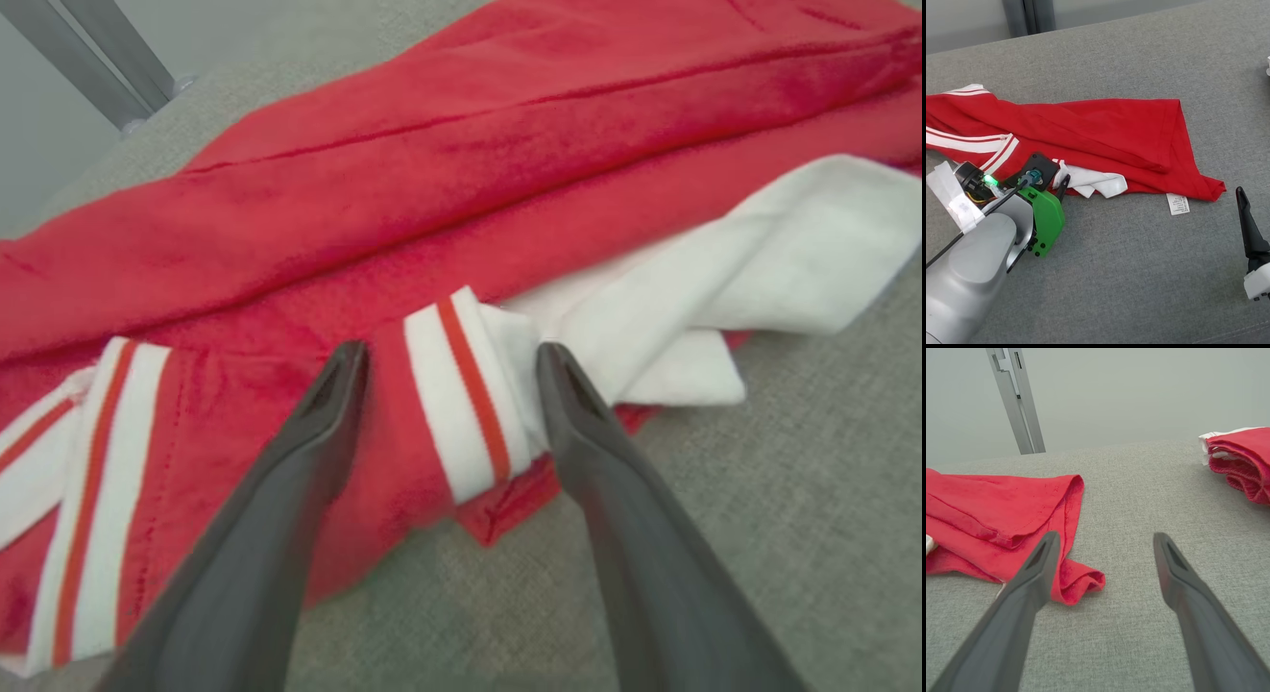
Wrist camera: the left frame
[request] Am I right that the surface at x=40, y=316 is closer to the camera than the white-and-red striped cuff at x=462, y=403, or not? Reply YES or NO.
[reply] NO.
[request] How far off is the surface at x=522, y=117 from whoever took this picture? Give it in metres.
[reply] Estimated at 0.111 metres.
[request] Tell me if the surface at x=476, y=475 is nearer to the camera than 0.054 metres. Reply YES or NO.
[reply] NO.
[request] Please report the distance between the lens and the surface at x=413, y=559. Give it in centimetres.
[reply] Maybe 10.9 centimetres.
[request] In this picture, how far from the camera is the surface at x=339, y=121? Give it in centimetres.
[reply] That's 11.7 centimetres.
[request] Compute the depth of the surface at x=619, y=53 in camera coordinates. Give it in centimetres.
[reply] Around 14.6 centimetres.
